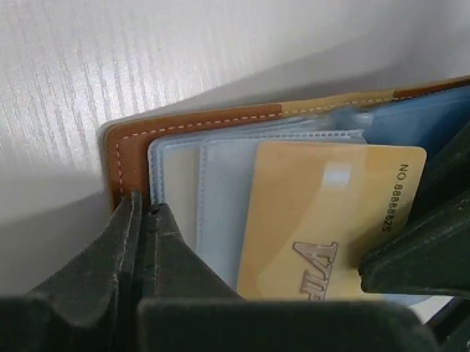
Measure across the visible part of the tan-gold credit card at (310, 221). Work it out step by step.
Real size: about 5.1 cm
Opposite edges: (248, 219), (403, 225)
Size in pixels = sqrt((403 - 248)^2 + (225 - 219)^2) = 155 px
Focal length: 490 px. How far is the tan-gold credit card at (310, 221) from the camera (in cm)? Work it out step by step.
Depth = focal length * real size / size in pixels = 490 * 5.1 / 155 = 16.1 cm
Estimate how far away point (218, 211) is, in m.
0.152
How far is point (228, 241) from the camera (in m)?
0.155
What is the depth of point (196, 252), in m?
0.157
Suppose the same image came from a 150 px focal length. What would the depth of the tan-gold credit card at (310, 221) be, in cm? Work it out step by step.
Depth = focal length * real size / size in pixels = 150 * 5.1 / 155 = 4.9 cm
